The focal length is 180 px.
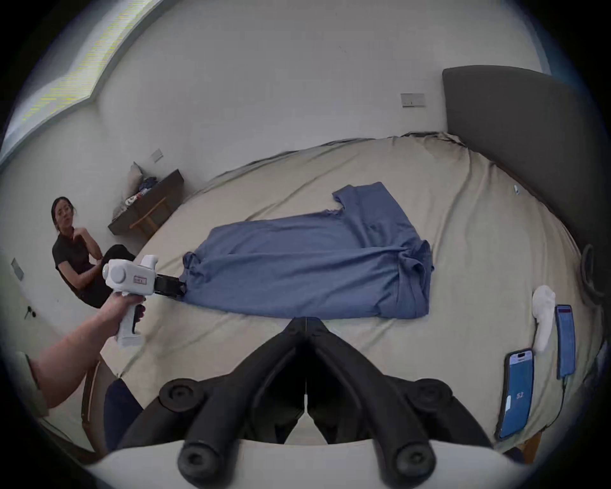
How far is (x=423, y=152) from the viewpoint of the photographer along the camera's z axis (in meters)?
0.69

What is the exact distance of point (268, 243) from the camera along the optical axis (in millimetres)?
477

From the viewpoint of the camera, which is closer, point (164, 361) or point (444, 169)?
point (164, 361)

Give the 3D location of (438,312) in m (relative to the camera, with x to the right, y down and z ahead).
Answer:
(0.219, 0.110, 0.231)

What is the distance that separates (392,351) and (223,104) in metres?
1.56

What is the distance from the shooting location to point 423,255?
0.29 meters

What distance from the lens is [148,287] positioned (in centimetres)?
31.8

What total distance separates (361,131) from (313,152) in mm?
370

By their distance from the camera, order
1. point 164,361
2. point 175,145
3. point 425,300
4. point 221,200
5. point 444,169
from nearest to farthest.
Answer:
point 425,300 < point 164,361 < point 444,169 < point 221,200 < point 175,145

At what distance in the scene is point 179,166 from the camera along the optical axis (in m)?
1.34

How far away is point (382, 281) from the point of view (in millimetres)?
302

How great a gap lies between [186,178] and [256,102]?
1.00 meters

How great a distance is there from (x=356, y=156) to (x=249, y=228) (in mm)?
640

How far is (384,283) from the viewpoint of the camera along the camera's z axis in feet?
0.97

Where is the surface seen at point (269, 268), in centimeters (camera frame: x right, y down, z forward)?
(-8.3, 5.4, 40.8)

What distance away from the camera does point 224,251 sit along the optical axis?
0.50 m

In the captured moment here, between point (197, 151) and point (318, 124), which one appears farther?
point (197, 151)

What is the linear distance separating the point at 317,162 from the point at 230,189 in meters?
0.51

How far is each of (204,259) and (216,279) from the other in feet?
0.36

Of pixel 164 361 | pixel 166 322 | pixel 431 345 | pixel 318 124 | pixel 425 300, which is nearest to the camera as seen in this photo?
pixel 431 345

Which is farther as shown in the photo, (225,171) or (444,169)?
(225,171)

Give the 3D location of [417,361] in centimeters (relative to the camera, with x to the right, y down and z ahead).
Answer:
(16.3, 16.9, 19.3)

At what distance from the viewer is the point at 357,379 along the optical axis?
5.3cm
